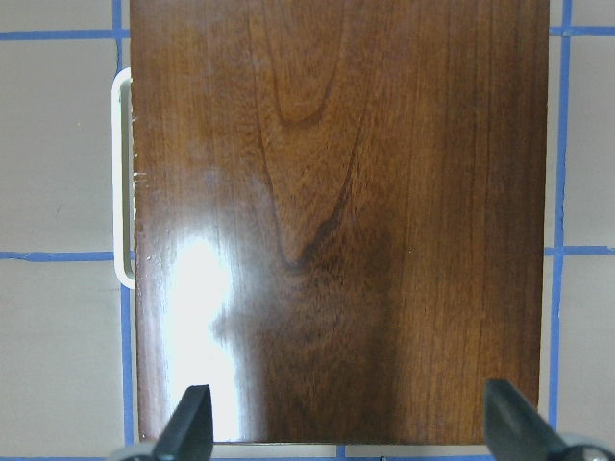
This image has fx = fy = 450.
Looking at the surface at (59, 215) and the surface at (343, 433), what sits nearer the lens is the surface at (343, 433).
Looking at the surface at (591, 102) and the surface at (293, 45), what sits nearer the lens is the surface at (293, 45).
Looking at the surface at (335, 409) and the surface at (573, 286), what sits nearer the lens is the surface at (335, 409).
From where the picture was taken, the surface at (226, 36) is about 277 mm away.
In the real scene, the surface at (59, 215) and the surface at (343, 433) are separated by 392 mm, point to point.
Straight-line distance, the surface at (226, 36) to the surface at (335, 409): 249 mm.
